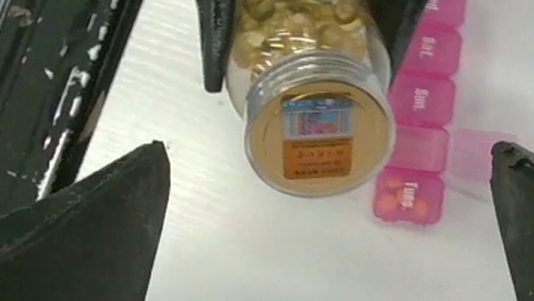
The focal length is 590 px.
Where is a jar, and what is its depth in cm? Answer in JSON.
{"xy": [308, 71], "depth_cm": 14.7}
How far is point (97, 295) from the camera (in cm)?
10.1
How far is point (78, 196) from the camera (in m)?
0.106
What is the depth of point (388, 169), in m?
0.332
